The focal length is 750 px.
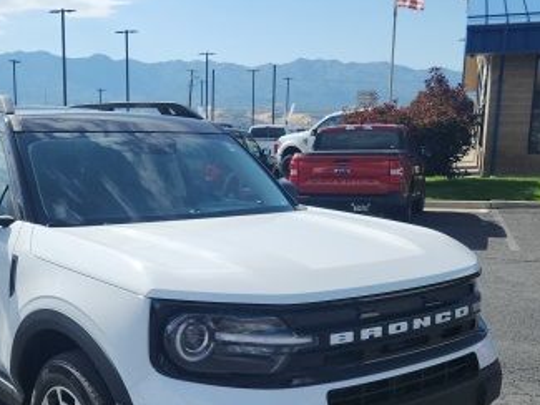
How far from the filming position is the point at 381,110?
829 inches

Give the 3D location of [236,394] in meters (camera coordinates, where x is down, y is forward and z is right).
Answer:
(0.68, 2.61, -0.12)

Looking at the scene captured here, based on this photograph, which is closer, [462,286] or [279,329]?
[279,329]

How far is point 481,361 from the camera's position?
3371 mm

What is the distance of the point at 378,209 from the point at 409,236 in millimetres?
7694

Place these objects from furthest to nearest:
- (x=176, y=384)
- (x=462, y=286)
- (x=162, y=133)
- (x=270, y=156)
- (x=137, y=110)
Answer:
(x=270, y=156) > (x=137, y=110) > (x=162, y=133) > (x=462, y=286) > (x=176, y=384)

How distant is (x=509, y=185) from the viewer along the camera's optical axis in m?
19.4

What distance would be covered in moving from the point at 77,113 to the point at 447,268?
226cm

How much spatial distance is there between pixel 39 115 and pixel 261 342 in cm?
211

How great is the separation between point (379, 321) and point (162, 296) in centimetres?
86

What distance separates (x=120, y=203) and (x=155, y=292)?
1.14 metres

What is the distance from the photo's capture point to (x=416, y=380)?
120 inches

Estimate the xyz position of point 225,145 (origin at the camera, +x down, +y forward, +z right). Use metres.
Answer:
(-0.35, 4.64, -0.28)

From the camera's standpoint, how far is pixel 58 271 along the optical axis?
3.13m

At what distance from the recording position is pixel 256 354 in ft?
8.77

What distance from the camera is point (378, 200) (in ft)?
37.0

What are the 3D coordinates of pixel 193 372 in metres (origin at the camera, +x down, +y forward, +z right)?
(0.62, 2.67, -0.28)

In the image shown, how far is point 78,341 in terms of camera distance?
2.92 metres

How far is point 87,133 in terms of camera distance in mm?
4029

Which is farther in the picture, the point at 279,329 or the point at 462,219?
the point at 462,219

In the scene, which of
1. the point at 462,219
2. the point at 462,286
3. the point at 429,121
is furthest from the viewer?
the point at 429,121

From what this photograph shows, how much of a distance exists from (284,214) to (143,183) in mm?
794

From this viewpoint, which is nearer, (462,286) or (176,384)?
(176,384)
